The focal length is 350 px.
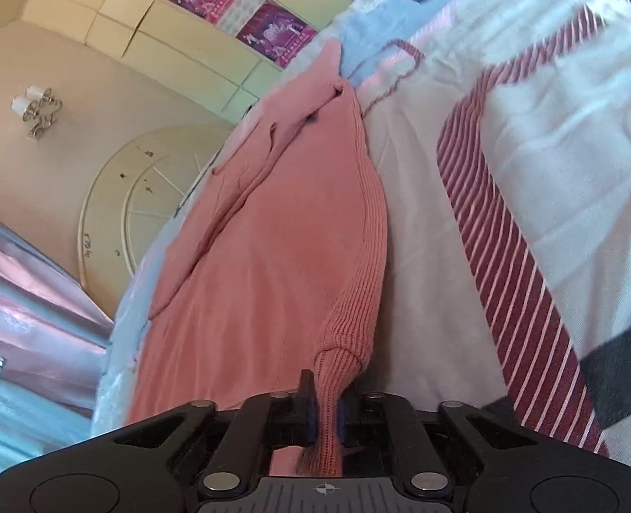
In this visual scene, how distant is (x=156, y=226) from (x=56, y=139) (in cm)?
80.3

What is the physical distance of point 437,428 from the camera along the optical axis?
0.076 metres

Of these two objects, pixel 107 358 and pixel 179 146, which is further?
pixel 179 146

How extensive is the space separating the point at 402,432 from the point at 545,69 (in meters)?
0.184

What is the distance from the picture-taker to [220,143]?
7.494 feet

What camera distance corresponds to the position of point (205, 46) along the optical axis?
214.1cm

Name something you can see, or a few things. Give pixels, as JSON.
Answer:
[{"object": "sheet", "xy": [587, 179]}]

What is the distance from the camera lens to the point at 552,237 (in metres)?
0.103

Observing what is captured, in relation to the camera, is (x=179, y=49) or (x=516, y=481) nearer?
(x=516, y=481)

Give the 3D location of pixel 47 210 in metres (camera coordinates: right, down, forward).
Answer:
(-1.182, -0.240, 1.220)

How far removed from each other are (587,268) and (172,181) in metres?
1.932

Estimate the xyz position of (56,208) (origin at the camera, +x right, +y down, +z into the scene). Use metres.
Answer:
(-1.152, -0.248, 1.255)

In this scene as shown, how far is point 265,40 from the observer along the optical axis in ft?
7.087

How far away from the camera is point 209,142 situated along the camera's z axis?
220.7cm

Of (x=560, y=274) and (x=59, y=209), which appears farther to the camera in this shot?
(x=59, y=209)

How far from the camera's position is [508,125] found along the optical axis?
0.461 ft

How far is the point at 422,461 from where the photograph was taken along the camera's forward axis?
0.058 metres

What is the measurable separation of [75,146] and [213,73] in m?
1.226
